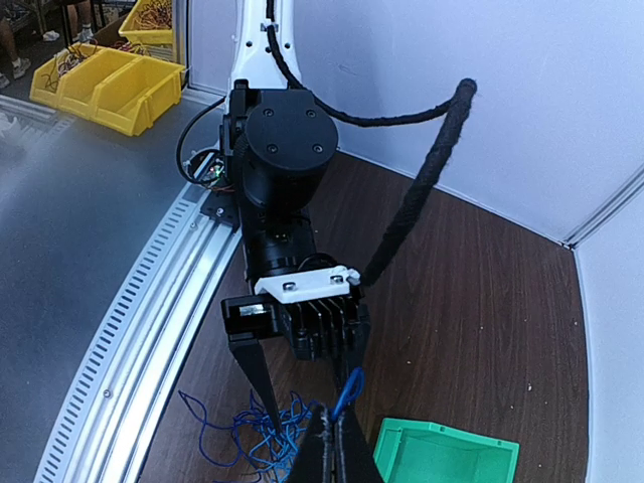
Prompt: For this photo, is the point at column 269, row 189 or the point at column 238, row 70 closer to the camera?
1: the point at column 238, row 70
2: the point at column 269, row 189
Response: 2

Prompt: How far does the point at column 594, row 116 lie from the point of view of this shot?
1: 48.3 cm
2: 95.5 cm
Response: 1

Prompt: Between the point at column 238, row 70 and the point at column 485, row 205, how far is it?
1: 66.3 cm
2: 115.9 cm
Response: 1

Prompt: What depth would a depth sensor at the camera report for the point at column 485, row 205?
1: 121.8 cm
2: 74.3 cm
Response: 2

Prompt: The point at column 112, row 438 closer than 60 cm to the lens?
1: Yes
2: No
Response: 1

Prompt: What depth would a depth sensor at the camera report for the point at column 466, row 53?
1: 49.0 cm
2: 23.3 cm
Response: 1

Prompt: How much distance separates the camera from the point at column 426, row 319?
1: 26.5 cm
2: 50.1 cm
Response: 2

